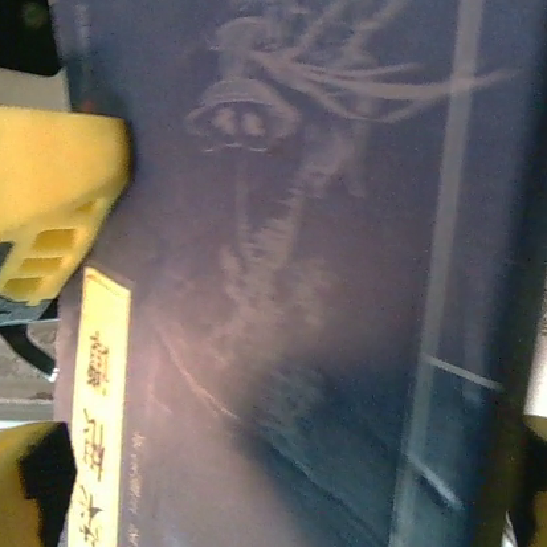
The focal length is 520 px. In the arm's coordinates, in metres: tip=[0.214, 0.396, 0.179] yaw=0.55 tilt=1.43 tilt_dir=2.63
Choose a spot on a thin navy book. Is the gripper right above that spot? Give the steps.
Thin navy book: at (343, 99)
Spot straight below the gripper: (284, 443)
Gap right in the image ≈ 0.051 m
Gap up in the image ≈ 0.032 m
Image right, in the arm's axes = (cos(yaw), sin(yaw)) = (cos(0.55), sin(0.55)) = (0.853, 0.523)
Image up, in the arm's axes = (-sin(yaw), cos(yaw)) = (-0.523, 0.853)
Move = gap right · image right + gap up · image up = 0.051 · (0.853, 0.523) + 0.032 · (-0.523, 0.853) = (0.027, 0.054) m
Goal = tip + move = (0.214, 0.396) + (0.027, 0.054) = (0.241, 0.450) m
Length of the move = √(0.027² + 0.054²) = 0.060 m
Lined up (within 0.02 m)? 0.060 ≥ 0.02, so no
